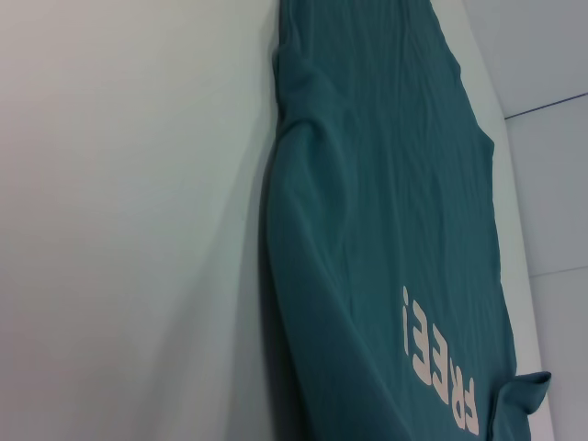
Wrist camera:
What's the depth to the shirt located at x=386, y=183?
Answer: About 15.7 inches.
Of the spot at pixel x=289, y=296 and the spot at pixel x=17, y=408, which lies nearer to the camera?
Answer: The spot at pixel x=17, y=408.
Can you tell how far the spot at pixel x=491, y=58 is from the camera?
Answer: About 43.2 inches.
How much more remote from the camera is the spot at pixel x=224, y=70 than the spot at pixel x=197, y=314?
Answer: About 2.0 inches.
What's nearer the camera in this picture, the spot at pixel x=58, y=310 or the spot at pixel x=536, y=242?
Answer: The spot at pixel x=58, y=310.
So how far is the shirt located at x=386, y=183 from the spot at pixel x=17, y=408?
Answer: About 12.1 inches.
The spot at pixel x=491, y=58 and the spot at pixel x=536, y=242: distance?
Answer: About 14.4 inches.
